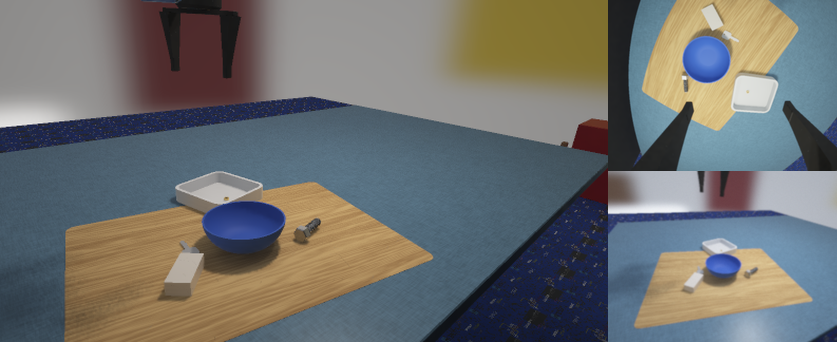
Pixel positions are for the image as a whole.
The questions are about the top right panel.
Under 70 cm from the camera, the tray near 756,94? yes
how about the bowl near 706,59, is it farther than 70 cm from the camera no
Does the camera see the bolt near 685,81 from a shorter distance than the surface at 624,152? yes
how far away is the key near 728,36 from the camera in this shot ~34.6 cm
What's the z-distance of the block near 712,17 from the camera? ~30.6 cm
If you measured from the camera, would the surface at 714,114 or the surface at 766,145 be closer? the surface at 714,114
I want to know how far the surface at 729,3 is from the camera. ~30.3 cm
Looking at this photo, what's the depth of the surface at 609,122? ~49.9 cm
